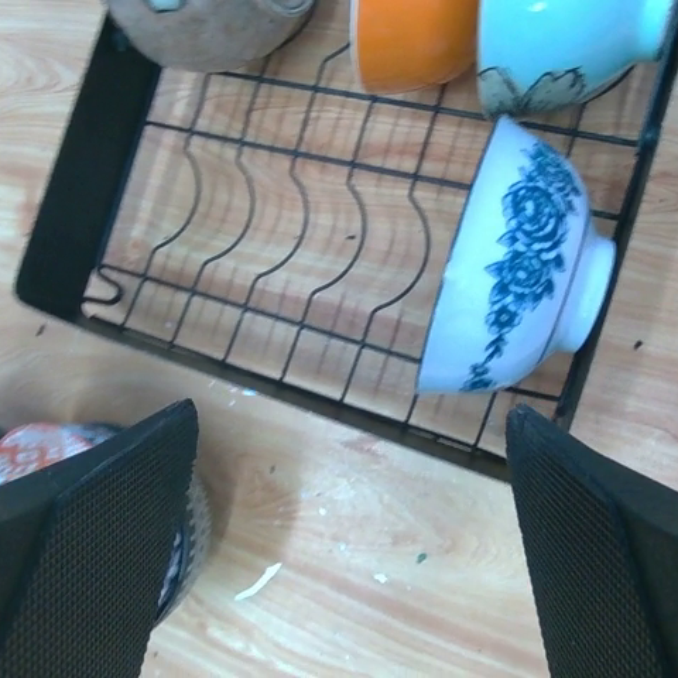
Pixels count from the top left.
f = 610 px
<question>Forward distance along the tool axis, fingertips to the orange bowl at column 411, row 34, in metres? Number only.</question>
<answer>0.176</answer>
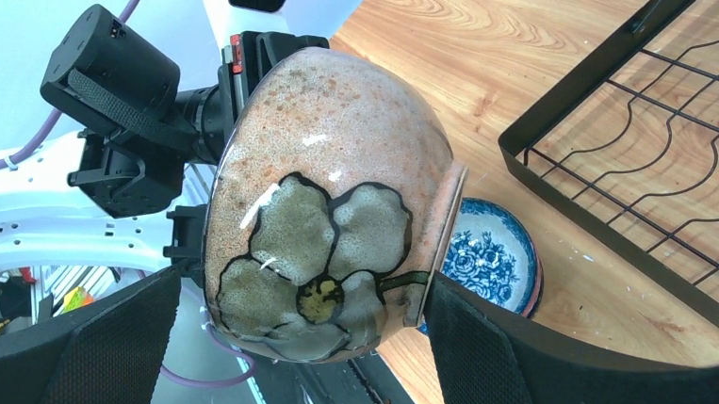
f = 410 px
<question>Forward distance along the tool axis, fingertips to the blue-and-white bowl at column 493, row 266, in metres? Number only.</question>
<answer>0.119</answer>
